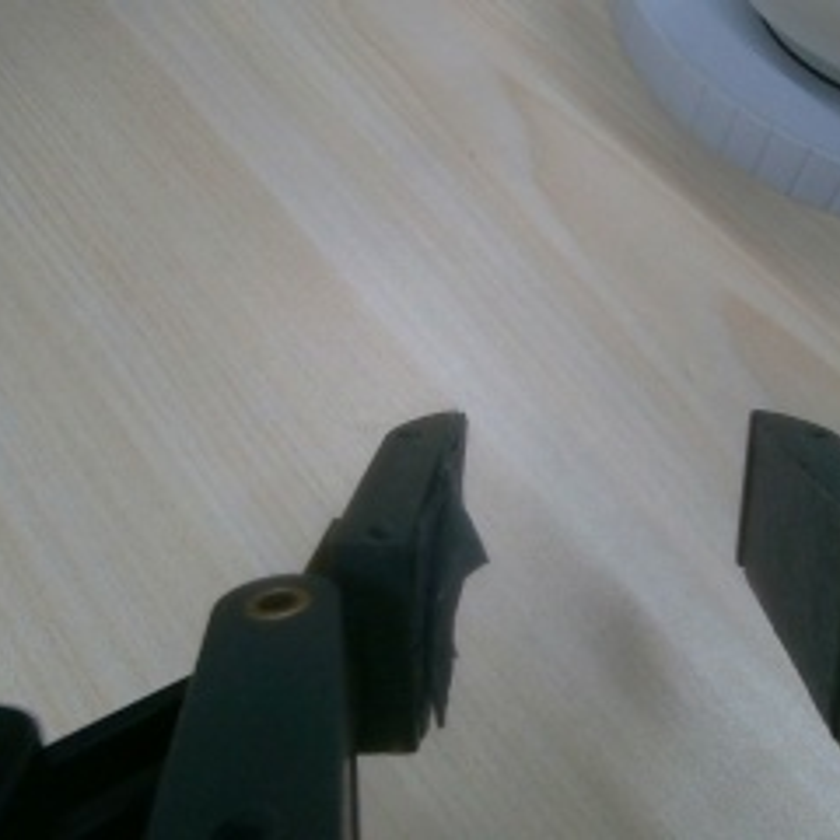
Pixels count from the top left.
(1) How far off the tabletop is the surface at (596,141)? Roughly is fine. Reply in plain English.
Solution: Measured up from the tabletop, the surface at (596,141) is at 0.00 m.
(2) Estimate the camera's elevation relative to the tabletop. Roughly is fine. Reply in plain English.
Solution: The lens's height over the tabletop is 0.14 m.
